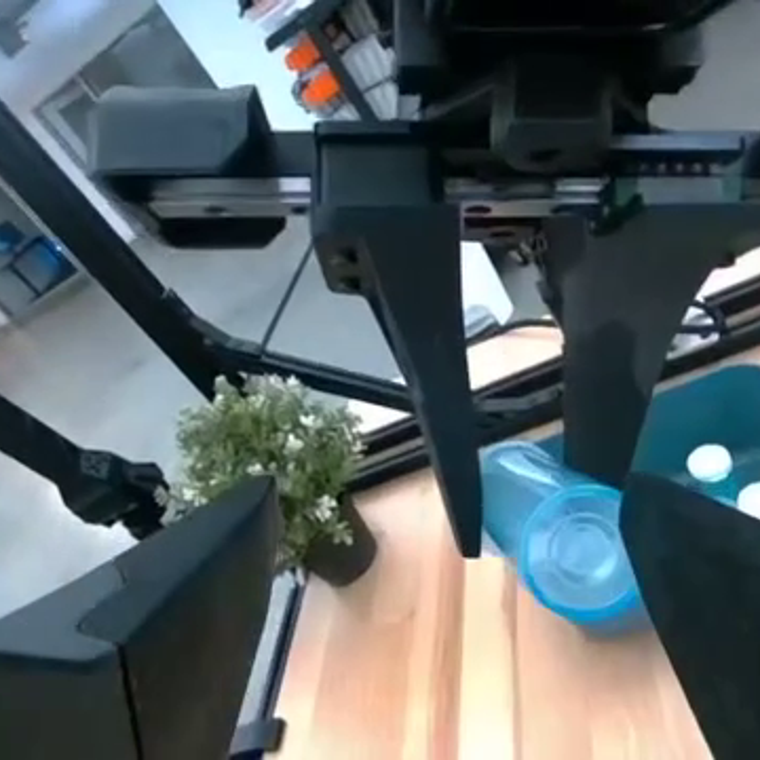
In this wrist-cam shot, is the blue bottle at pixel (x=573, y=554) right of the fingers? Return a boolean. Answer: true
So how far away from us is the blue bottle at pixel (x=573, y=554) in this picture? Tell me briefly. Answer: Close to 114 mm.
